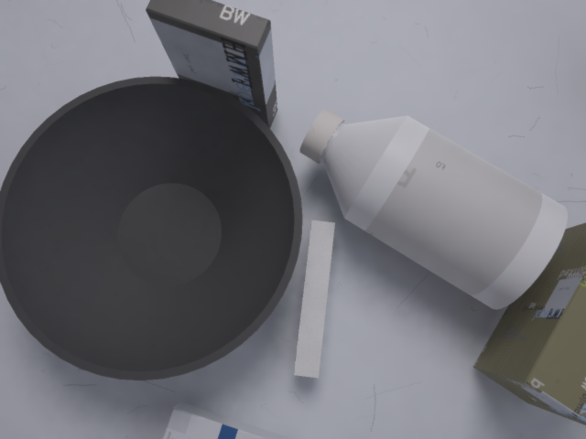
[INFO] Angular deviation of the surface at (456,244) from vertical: 50 degrees
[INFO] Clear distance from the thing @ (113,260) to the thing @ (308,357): 22 millimeters
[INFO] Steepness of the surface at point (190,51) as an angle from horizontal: 90 degrees
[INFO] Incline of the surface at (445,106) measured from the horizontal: 0 degrees
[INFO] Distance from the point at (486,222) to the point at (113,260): 220 millimeters
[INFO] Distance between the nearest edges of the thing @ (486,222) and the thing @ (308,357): 7 millimeters
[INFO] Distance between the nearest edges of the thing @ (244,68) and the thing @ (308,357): 70 millimeters
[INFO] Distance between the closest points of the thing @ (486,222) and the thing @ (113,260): 15 millimeters
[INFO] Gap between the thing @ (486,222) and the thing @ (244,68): 31 millimeters
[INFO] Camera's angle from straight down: 11 degrees
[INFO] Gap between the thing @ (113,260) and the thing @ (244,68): 4 millimeters
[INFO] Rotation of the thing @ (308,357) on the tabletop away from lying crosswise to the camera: 83 degrees
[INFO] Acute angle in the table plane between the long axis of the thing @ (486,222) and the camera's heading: 57 degrees
